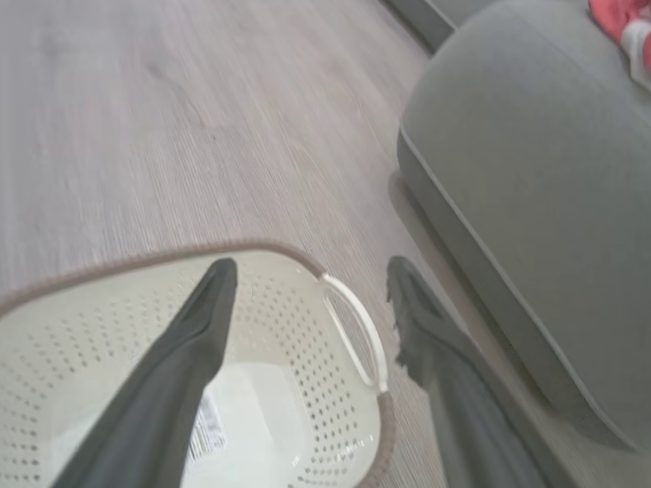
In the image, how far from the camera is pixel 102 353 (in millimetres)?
365

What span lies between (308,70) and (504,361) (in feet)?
2.340

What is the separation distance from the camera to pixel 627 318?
0.392 metres

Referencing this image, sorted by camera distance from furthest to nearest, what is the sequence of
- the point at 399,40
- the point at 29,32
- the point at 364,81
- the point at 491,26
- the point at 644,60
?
the point at 399,40
the point at 364,81
the point at 29,32
the point at 491,26
the point at 644,60

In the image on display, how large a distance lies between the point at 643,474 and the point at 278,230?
647 millimetres

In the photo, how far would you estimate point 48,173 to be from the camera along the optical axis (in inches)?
19.89

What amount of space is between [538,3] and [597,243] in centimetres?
32.1

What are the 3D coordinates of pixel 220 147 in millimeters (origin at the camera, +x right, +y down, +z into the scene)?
(-179, -164, 633)

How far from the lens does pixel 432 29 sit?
1068 millimetres

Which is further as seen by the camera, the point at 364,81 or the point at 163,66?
the point at 364,81

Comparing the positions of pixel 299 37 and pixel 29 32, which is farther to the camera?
pixel 299 37

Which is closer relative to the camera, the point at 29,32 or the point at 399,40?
the point at 29,32

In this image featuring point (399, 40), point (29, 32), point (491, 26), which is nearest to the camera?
point (491, 26)

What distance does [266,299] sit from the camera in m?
0.419

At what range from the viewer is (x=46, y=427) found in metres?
0.345

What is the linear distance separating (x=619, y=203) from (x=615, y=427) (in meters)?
0.254

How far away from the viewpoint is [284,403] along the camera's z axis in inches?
17.12

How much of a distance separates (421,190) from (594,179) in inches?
10.22

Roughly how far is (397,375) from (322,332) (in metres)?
0.172

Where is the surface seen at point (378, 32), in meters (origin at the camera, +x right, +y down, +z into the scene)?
(0.156, -0.637, 1.095)

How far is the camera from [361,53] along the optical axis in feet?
3.239

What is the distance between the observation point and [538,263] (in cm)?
46.3

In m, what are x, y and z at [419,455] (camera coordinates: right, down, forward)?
(0.112, 0.254, 0.465)
